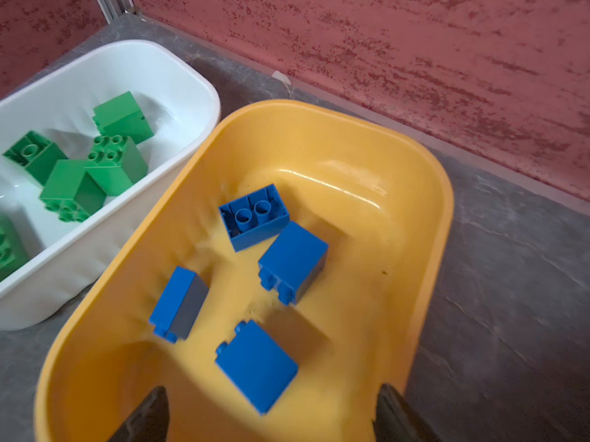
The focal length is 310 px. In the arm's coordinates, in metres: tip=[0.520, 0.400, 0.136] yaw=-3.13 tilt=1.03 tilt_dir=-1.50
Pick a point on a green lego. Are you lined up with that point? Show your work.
Green lego: at (119, 118)
Spot straight below the gripper: (282, 421)
Offset right in the picture ≈ -0.140 m
Offset up in the picture ≈ 0.228 m
Picture right, in the arm's axes = (cos(yaw), sin(yaw)) = (cos(-3.13), sin(-3.13)) = (-1.000, -0.012)
Picture up, in the arm's axes = (-sin(yaw), cos(yaw)) = (0.012, -1.000)
Move = offset right × picture right + offset up × picture up = -0.140 × (-1.000, -0.012) + 0.228 × (0.012, -1.000) = (0.143, -0.226) m
Target = tip + move = (0.520, 0.400) + (0.143, -0.226) = (0.663, 0.174) m
Length of the move = √(0.143² + (-0.226)²) = 0.267 m
Lined up (within 0.02 m)? 0.267 ≥ 0.02, so no
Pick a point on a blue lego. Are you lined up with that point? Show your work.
Blue lego: at (259, 367)
Spot straight below the gripper: (282, 421)
Offset right in the picture ≈ -0.010 m
Offset up in the picture ≈ 0.024 m
Picture right, in the arm's axes = (cos(yaw), sin(yaw)) = (cos(-3.13), sin(-3.13)) = (-1.000, -0.012)
Picture up, in the arm's axes = (-sin(yaw), cos(yaw)) = (0.012, -1.000)
Move = offset right × picture right + offset up × picture up = -0.010 × (-1.000, -0.012) + 0.024 × (0.012, -1.000) = (0.010, -0.024) m
Target = tip + move = (0.520, 0.400) + (0.010, -0.024) = (0.530, 0.376) m
Length of the move = √(0.010² + (-0.024)²) = 0.026 m
Lined up (within 0.02 m)? 0.026 ≥ 0.02, so no
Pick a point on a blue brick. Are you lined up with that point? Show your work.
Blue brick: at (292, 260)
Spot straight below the gripper: (282, 421)
Offset right in the picture ≈ 0.012 m
Offset up in the picture ≈ 0.085 m
Picture right, in the arm's axes = (cos(yaw), sin(yaw)) = (cos(-3.13), sin(-3.13)) = (-1.000, -0.012)
Picture up, in the arm's axes = (-sin(yaw), cos(yaw)) = (0.012, -1.000)
Move = offset right × picture right + offset up × picture up = 0.012 × (-1.000, -0.012) + 0.085 × (0.012, -1.000) = (-0.011, -0.085) m
Target = tip + move = (0.520, 0.400) + (-0.011, -0.085) = (0.509, 0.315) m
Length of the move = √((-0.011)² + (-0.085)²) = 0.086 m
Lined up (within 0.02 m)? 0.086 ≥ 0.02, so no
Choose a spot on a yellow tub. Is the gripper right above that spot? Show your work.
Yellow tub: at (365, 188)
Spot straight below the gripper: (282, 421)
Offset right in the picture ≈ 0.074 m
Offset up in the picture ≈ 0.151 m
Picture right, in the arm's axes = (cos(yaw), sin(yaw)) = (cos(-3.13), sin(-3.13)) = (-1.000, -0.012)
Picture up, in the arm's axes = (-sin(yaw), cos(yaw)) = (0.012, -1.000)
Move = offset right × picture right + offset up × picture up = 0.074 × (-1.000, -0.012) + 0.151 × (0.012, -1.000) = (-0.072, -0.152) m
Target = tip + move = (0.520, 0.400) + (-0.072, -0.152) = (0.448, 0.248) m
Length of the move = √((-0.072)² + (-0.152)²) = 0.168 m
Lined up (within 0.02 m)? 0.168 ≥ 0.02, so no
